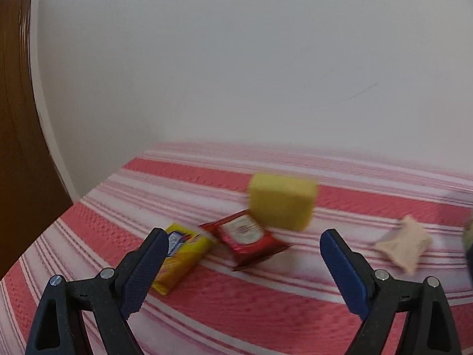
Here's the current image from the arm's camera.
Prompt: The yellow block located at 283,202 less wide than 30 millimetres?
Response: No.

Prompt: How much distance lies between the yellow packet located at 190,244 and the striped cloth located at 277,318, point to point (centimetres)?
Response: 10.5 centimetres.

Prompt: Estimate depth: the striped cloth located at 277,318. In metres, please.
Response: 0.134 metres.

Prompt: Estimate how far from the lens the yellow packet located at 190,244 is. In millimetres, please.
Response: 184 millimetres.

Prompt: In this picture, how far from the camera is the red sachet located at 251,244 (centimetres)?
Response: 17.2 centimetres.

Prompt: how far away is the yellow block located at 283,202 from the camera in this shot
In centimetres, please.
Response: 19.3 centimetres.

